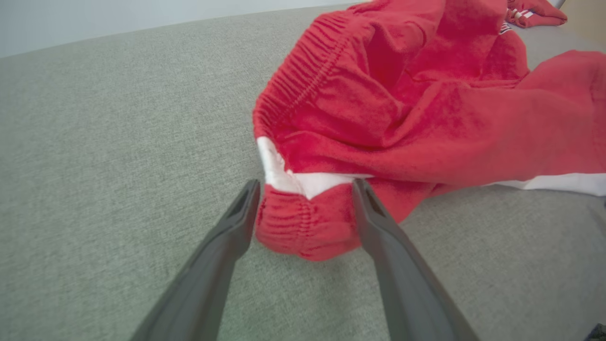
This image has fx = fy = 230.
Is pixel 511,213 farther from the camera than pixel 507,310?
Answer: yes
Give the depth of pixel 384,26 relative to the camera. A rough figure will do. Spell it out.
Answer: eleven centimetres
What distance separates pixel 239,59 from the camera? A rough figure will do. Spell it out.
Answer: twenty-one centimetres
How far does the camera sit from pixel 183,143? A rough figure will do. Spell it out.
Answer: fifteen centimetres
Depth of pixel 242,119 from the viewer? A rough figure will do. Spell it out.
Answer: seventeen centimetres
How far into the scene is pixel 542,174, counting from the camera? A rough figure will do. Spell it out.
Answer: sixteen centimetres
